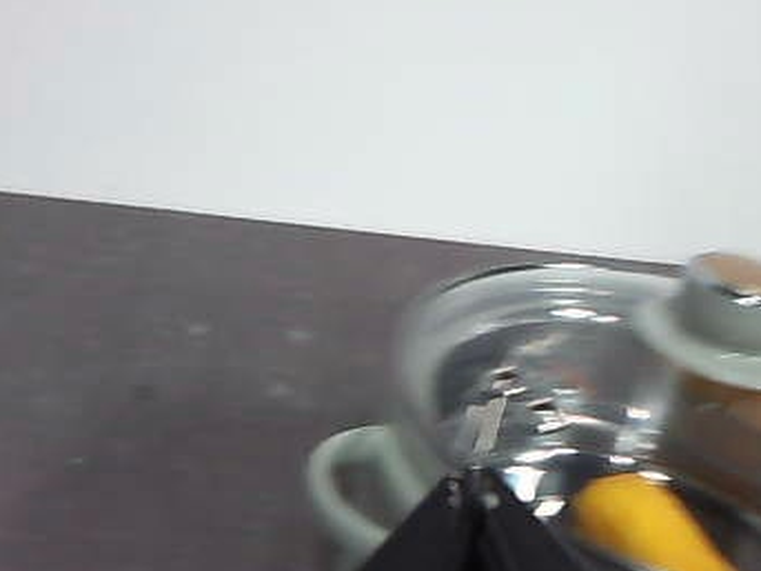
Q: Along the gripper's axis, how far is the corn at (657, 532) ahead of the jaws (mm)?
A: 228 millimetres
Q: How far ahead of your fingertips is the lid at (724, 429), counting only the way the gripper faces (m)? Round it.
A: 0.25 metres
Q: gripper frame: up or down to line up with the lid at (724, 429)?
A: down
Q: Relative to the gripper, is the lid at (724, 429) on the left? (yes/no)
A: no
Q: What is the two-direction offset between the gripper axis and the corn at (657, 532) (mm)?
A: right: 74 millimetres; down: 156 millimetres
